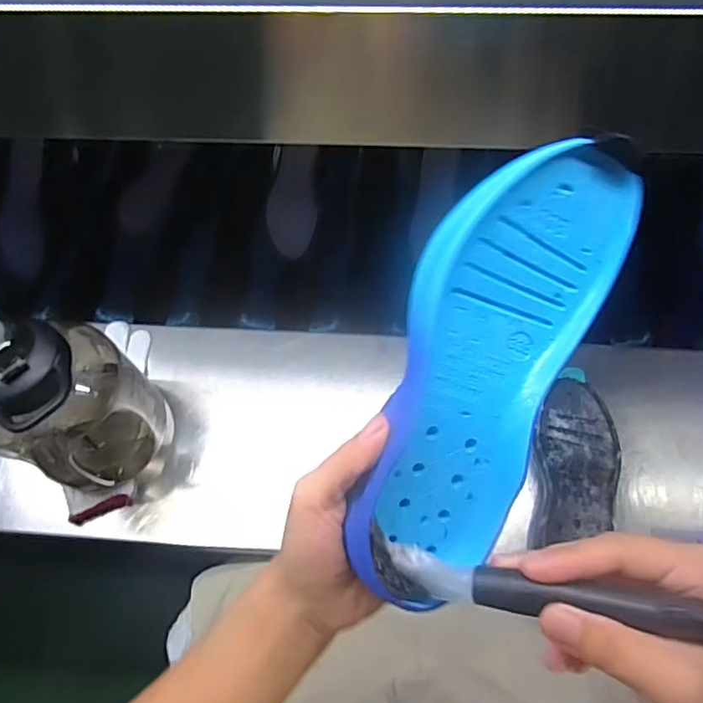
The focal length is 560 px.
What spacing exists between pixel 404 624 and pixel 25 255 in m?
0.646

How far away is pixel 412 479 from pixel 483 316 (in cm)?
8.5

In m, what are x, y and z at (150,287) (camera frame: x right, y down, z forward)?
(-0.266, -0.088, 0.735)

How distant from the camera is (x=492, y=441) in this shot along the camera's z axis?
0.276 m

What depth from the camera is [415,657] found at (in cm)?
52.6

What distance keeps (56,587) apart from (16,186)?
757 millimetres

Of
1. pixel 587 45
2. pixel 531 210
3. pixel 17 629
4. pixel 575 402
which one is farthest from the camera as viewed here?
pixel 17 629

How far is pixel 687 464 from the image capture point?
0.569 m

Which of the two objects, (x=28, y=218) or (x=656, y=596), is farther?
(x=28, y=218)

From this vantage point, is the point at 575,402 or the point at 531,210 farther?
the point at 575,402

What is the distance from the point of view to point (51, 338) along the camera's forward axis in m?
0.446

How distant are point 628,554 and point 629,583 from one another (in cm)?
1.1

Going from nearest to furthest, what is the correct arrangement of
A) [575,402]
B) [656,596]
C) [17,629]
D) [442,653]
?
[656,596]
[442,653]
[575,402]
[17,629]

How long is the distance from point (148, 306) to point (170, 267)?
61mm

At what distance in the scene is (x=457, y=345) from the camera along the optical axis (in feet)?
0.868

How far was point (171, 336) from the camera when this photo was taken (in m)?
0.650

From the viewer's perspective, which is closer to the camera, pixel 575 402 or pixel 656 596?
pixel 656 596

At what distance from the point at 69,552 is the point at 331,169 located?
886mm

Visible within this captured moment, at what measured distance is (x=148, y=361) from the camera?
63.8 centimetres

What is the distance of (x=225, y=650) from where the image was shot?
289 mm

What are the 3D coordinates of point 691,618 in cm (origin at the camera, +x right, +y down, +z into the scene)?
(13.1, 10.1, 22.2)

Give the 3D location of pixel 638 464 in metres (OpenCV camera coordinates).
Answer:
(0.289, 0.110, 0.566)

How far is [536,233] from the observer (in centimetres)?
26.0
